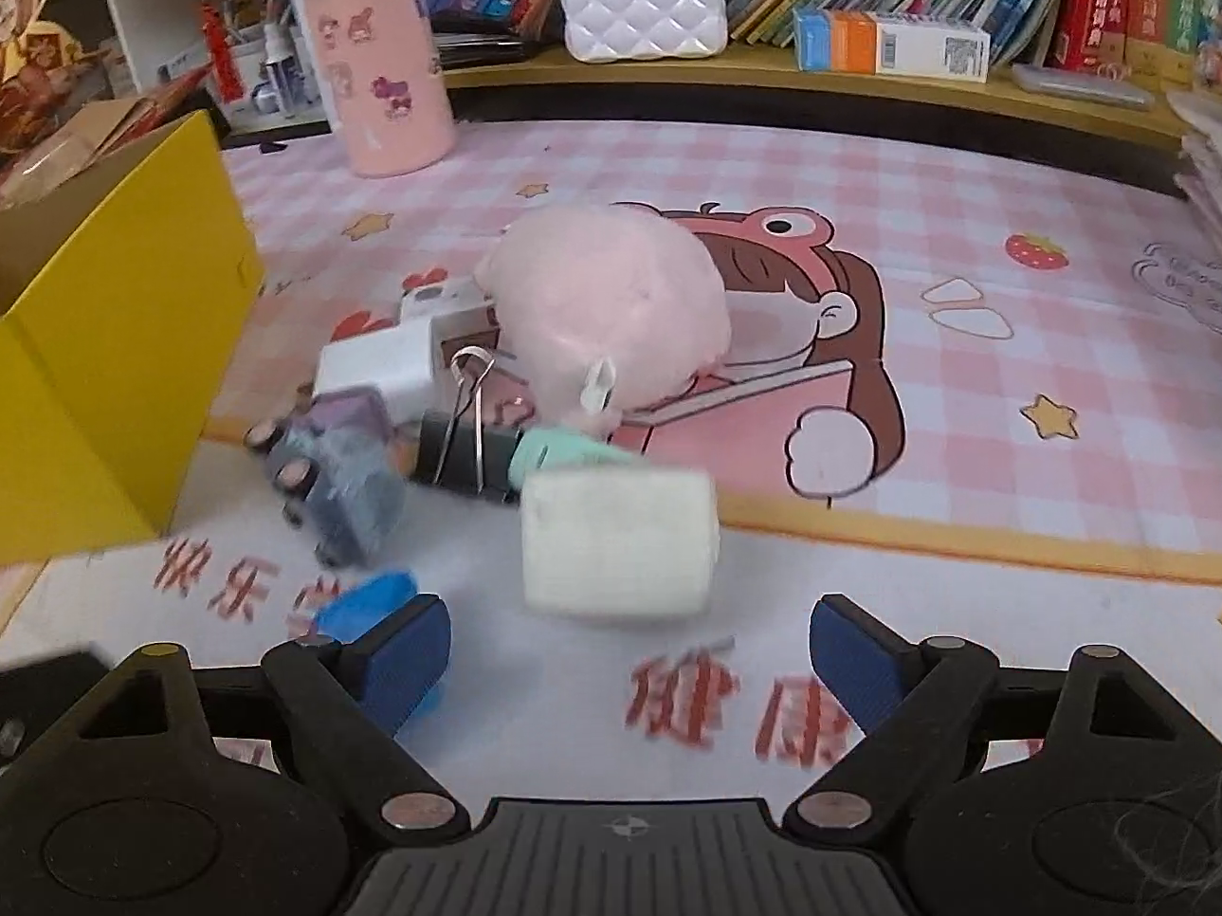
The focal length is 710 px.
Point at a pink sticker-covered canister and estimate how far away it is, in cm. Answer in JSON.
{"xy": [381, 68], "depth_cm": 42.3}
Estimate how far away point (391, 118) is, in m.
0.448
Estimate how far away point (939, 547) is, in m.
0.211
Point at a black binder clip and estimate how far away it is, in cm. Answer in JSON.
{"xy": [462, 448], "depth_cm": 24.5}
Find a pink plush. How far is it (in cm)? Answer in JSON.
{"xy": [618, 305], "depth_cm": 22.0}
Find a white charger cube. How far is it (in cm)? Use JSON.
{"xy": [381, 367], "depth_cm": 26.4}
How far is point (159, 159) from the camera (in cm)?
26.7
